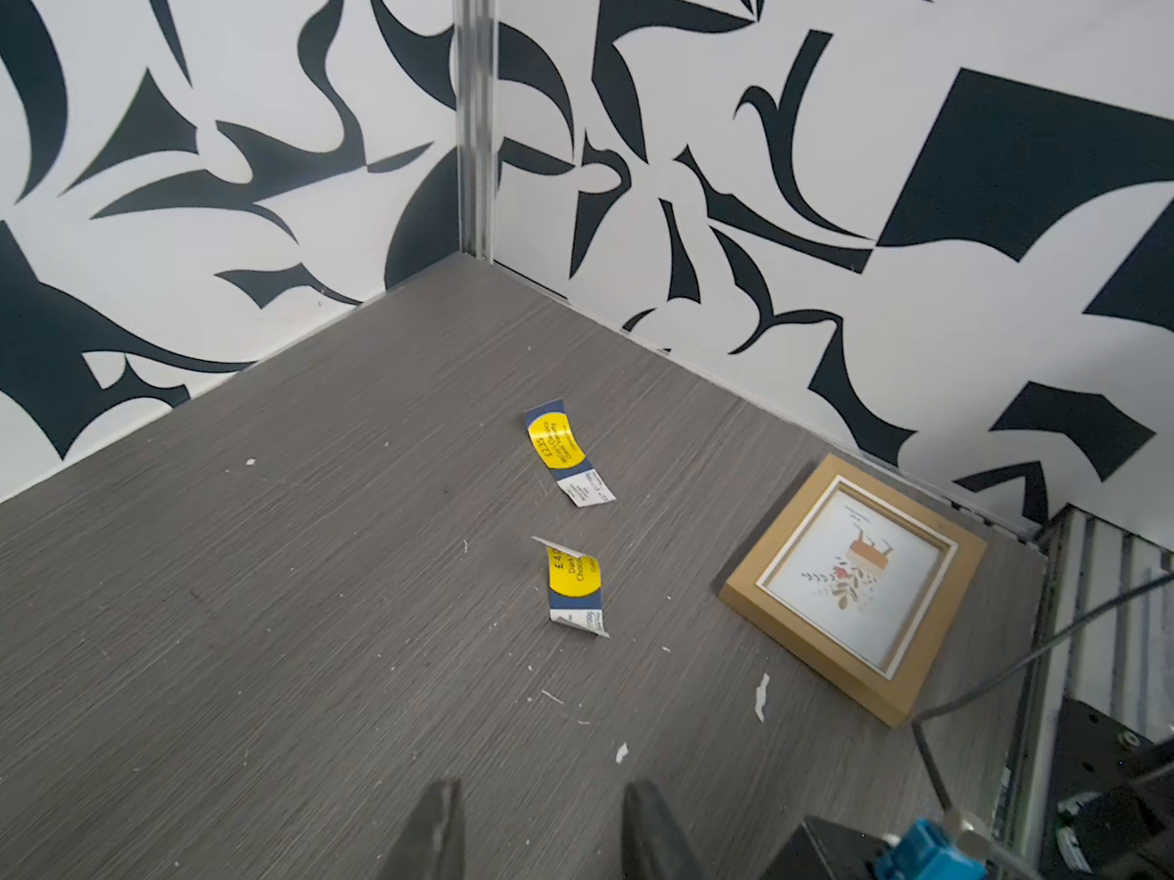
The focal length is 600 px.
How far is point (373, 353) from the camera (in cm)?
65.3
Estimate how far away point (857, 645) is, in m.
0.447
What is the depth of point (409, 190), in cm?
72.0
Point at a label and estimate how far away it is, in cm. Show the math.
Location: (560, 451)
Edge pixels: (538, 408), (593, 505)
Span in the image = √((593 − 538)² + (505 − 408)²) = 112 px
True span ≈ 11.0 cm
Distance from the camera = focal length × true span ÷ span in the image = 600 × 11.0 ÷ 112 = 58.9 cm
